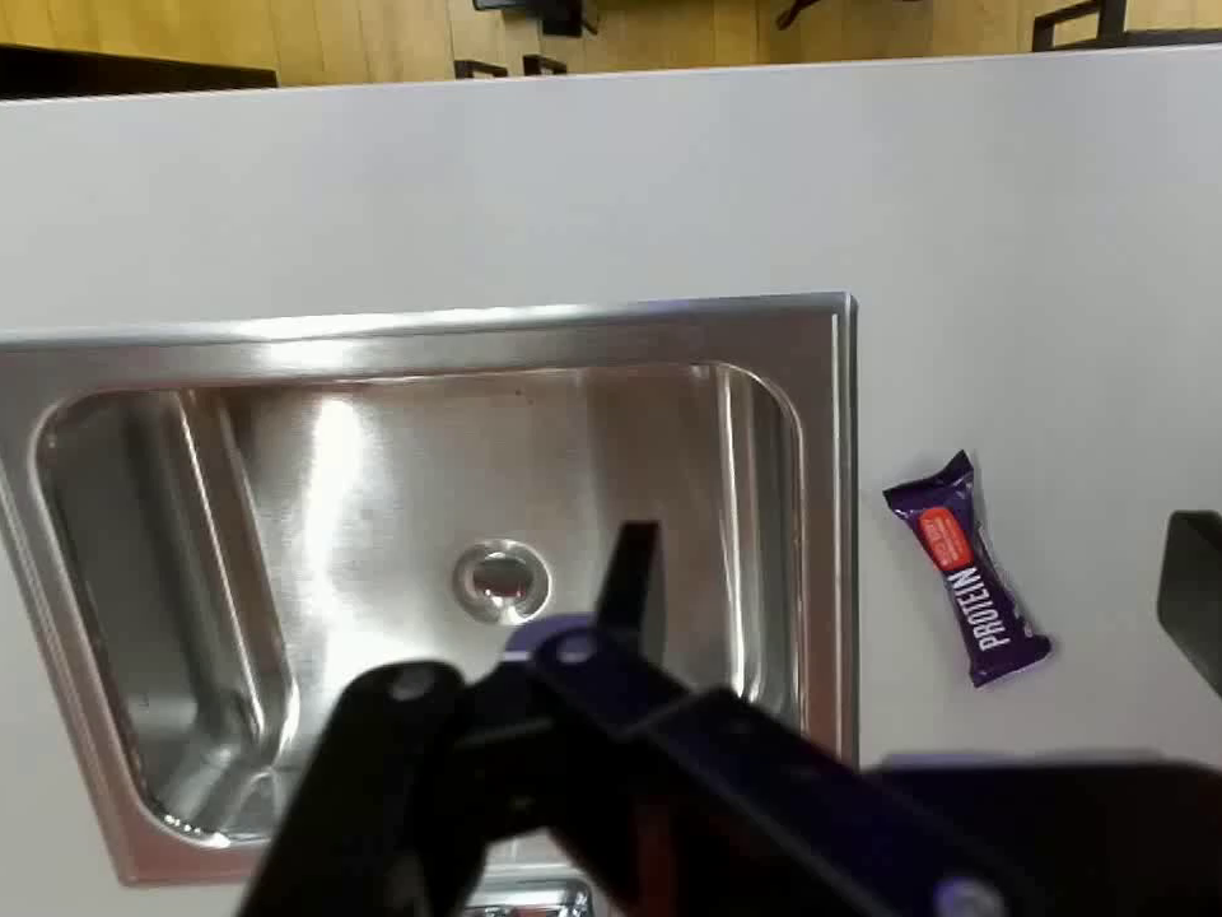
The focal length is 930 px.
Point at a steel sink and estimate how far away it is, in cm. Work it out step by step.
Pixel: (826, 508)
Opposite edges: (28, 615), (856, 565)
Size in the image = sqrt((856 - 28)^2 + (615 - 565)^2) = 830 px
Actual size ≈ 49.1 cm
Distance = focal length * actual size / size in the image = 930 * 49.1 / 830 = 55.0 cm
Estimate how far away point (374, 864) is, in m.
0.079
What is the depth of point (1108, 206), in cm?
47.5
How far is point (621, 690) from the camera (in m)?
0.104
